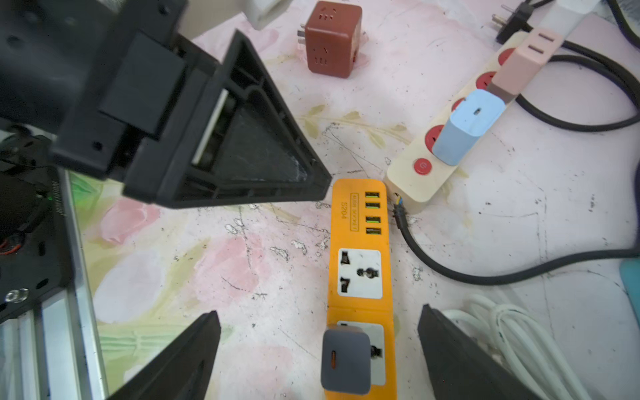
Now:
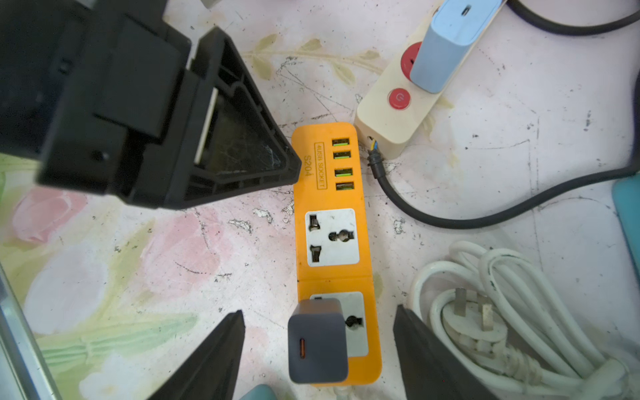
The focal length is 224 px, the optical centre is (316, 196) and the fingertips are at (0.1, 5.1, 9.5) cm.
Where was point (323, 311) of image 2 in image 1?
[353, 331]
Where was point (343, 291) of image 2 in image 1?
[366, 322]
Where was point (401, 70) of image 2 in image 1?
[425, 144]
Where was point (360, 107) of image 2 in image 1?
[390, 169]
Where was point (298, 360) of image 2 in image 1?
[329, 369]
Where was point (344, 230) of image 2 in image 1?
[370, 268]
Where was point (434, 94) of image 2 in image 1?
[451, 166]
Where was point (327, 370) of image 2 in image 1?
[353, 383]
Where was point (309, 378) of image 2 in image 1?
[337, 386]
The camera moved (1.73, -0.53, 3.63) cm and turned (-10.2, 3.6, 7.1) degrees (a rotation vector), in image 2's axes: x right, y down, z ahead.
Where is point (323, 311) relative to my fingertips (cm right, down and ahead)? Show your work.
In image 1: (353, 331)
Lens distortion: small
With the camera's turn undone = (353, 331) rotated by (10.2, -3.6, -7.1) degrees = (349, 276)
Shift in y = 276 - 311 = -35 px
Pixels from centre = 276 - 196 = 80 px
Depth = (focal length * move down - pixels from centre * move ahead) / shift = (224 * (-0.53) - 80 * 3.63) / (-35) = (-118.72 - 290.4) / (-35) = -409.12 / (-35) = 11.7 cm
Right of the camera ~ 0.4 cm
Down from the camera ~ 5.6 cm
Offset = (right, down, depth) - fingertips = (0.4, 5.6, 11.7) - (0.1, 5.1, 9.5) = (0.3, 0.5, 2.2) cm
Between the fingers? no
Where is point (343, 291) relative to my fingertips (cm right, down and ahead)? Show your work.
In image 1: (366, 322)
Lens distortion: small, but non-square pixels can throw off triangulation
Depth by eye ~ 14.2 cm
Right of the camera ~ 1.7 cm
Down from the camera ~ 5.6 cm
Offset = (right, down, depth) - fingertips = (1.7, 5.6, 14.2) - (0.1, 5.1, 9.5) = (1.6, 0.5, 4.7) cm
Between the fingers? no
